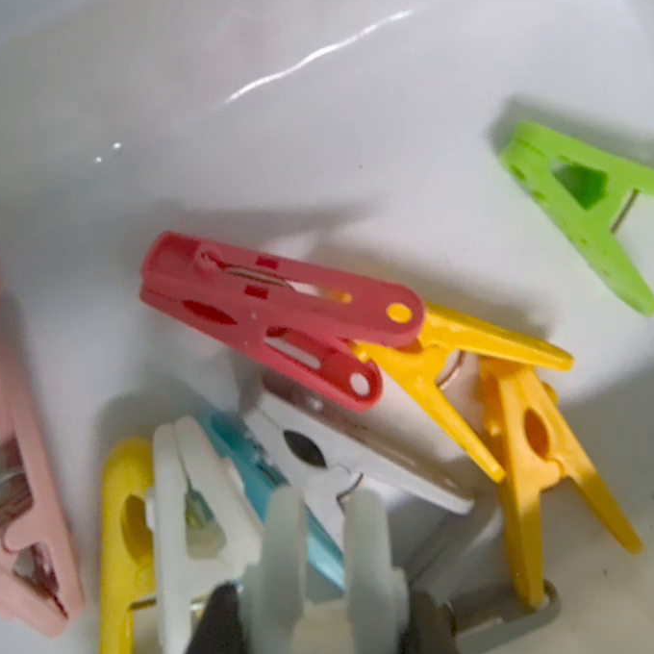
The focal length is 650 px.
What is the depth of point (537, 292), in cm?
15.2
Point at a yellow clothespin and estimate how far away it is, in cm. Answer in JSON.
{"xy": [532, 439], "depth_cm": 14.9}
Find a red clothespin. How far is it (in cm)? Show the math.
Position in the image: (289, 311)
Edge pixels: (154, 243), (364, 342)
Size in the image = √((364 - 154)² + (342 - 243)²) = 232 px
True size ≈ 4.8 cm
Distance = focal length · true size / size in the image = 650 · 4.8 / 232 = 13.4 cm
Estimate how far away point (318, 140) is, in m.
0.142
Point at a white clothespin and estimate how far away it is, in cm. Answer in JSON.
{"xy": [327, 451], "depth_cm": 14.1}
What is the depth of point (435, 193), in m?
0.146
